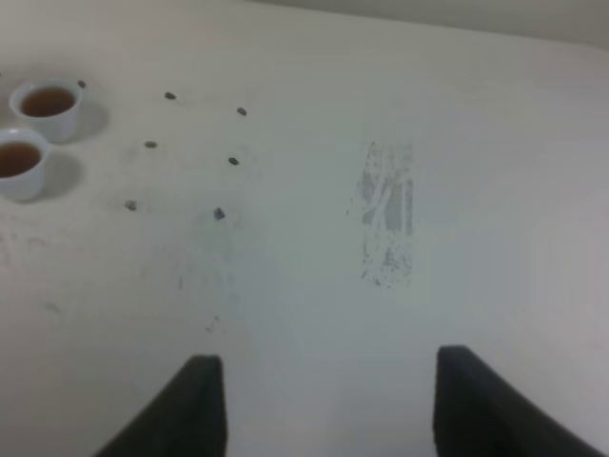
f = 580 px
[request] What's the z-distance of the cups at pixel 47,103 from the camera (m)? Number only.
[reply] 0.507
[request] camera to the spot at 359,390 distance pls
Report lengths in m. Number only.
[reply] 0.389
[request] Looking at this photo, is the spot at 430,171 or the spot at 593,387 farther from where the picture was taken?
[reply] spot at 430,171
